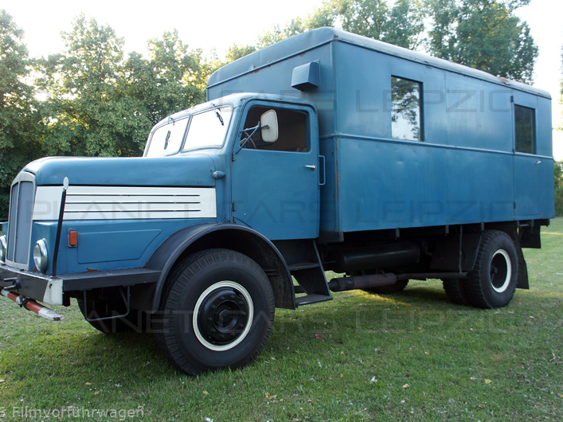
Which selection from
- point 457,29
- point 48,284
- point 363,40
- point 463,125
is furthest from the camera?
point 457,29

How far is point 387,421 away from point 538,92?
720cm

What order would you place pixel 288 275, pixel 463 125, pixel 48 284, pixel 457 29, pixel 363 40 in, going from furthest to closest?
pixel 457 29 > pixel 463 125 > pixel 363 40 > pixel 288 275 > pixel 48 284

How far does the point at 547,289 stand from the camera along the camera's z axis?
872 cm

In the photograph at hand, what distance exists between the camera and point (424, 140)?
6323mm

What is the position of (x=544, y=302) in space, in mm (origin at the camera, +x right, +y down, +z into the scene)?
(4170, 1448, 7544)

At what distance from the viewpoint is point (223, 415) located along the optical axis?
348 centimetres

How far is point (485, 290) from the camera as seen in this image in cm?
719

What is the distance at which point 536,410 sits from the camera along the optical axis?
141 inches

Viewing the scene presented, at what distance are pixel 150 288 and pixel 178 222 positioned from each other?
2.30 ft

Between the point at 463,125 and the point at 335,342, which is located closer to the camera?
the point at 335,342

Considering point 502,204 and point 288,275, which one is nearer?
point 288,275

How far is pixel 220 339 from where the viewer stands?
429cm

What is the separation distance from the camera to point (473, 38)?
29.8 m

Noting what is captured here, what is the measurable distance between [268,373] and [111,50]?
89.1 feet

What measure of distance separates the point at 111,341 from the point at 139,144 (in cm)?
2142

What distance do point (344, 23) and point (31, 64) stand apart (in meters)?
20.3

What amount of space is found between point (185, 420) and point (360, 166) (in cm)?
330

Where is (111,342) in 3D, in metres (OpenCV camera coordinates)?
(-1.95, 1.52, 5.35)

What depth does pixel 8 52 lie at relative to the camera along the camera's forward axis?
985 inches

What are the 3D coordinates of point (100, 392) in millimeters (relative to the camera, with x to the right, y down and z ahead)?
(-1522, 1525, 3911)

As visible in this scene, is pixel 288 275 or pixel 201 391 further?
pixel 288 275

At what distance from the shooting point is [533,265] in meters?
12.2
